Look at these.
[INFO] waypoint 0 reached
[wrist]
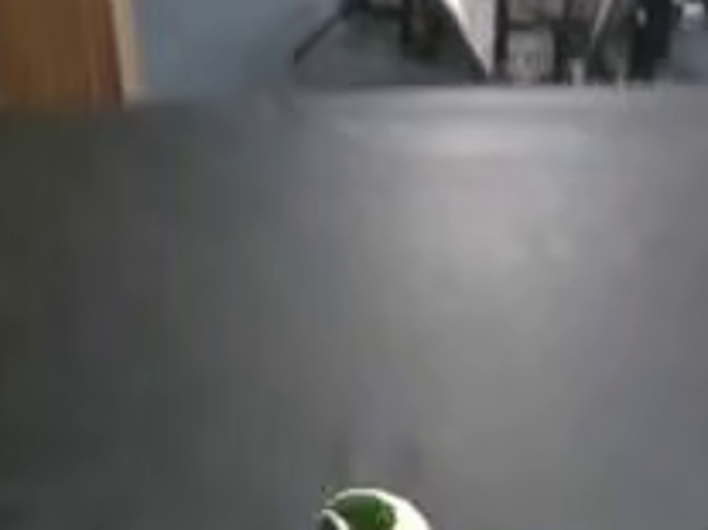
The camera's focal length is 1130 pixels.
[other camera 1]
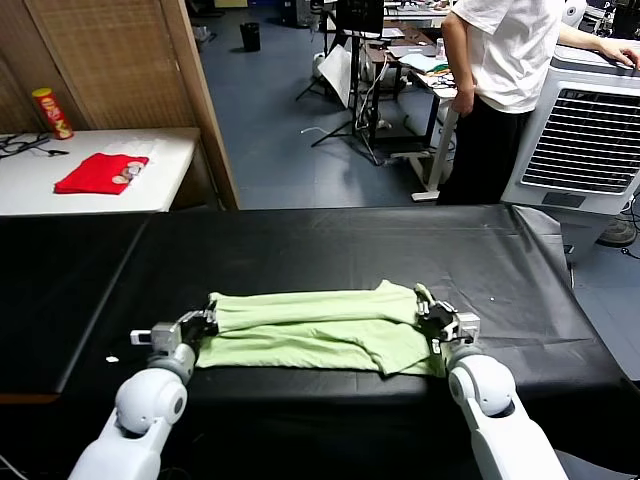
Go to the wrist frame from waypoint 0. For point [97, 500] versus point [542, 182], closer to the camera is point [97, 500].
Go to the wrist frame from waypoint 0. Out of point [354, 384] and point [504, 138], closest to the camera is point [354, 384].
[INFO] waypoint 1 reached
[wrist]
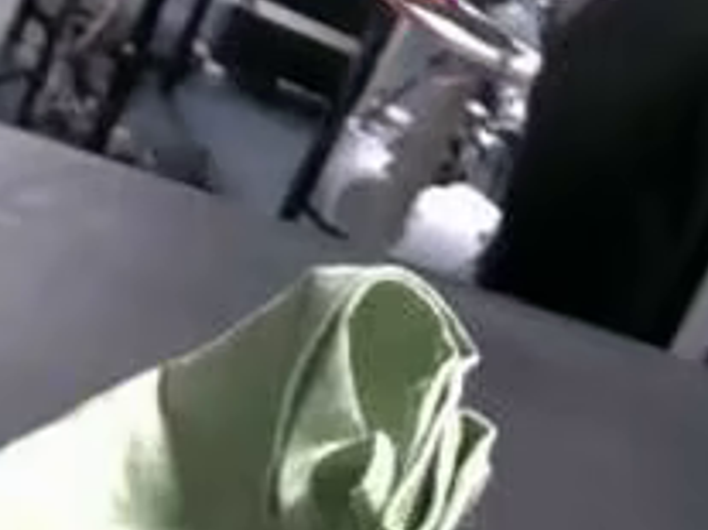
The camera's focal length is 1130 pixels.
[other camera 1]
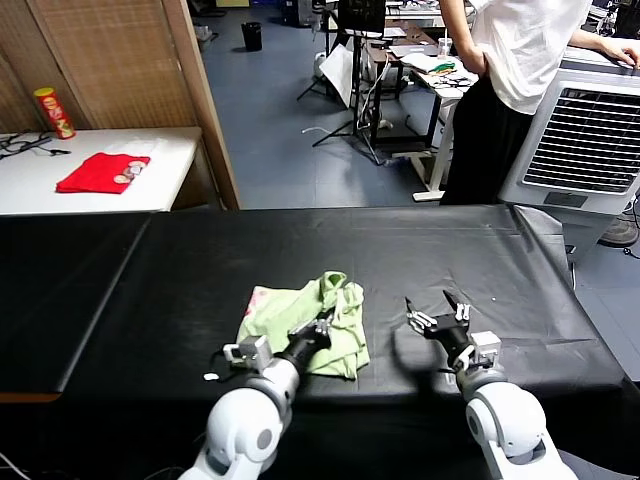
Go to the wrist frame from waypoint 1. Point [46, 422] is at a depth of three hundred ninety-five millimetres.
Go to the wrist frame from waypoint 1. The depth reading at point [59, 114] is two thousand five hundred forty millimetres.
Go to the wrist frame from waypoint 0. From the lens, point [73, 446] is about two hundred ninety-two millimetres away.
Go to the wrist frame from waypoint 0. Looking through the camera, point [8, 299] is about three hundred sixty-five millimetres away.
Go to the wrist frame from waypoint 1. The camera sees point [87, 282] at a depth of four hundred ninety-six millimetres.
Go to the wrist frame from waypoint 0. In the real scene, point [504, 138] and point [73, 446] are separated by two hundred sixty-one millimetres, point to point.
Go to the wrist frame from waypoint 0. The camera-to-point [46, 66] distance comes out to one thousand seventy-seven millimetres.
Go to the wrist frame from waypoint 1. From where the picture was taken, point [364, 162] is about two thousand nine hundred ninety-eight millimetres away.
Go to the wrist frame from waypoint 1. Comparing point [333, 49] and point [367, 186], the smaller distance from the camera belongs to point [367, 186].
